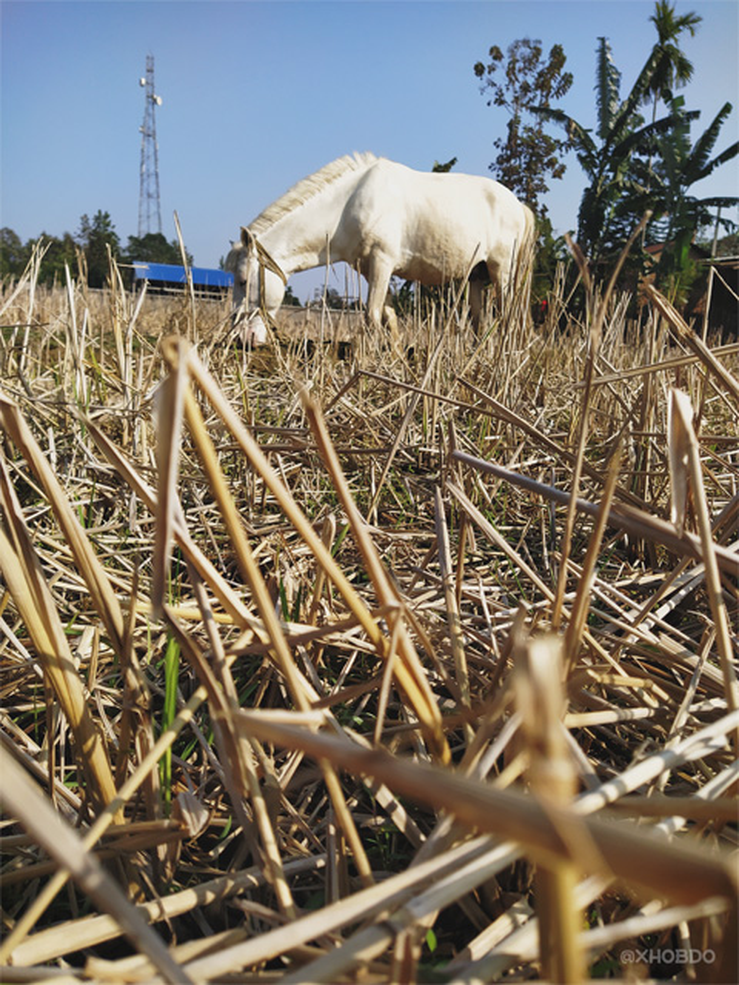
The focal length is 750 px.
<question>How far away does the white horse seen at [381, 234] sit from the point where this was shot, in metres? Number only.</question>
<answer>4.55</answer>
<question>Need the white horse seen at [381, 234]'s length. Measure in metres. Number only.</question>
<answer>1.95</answer>
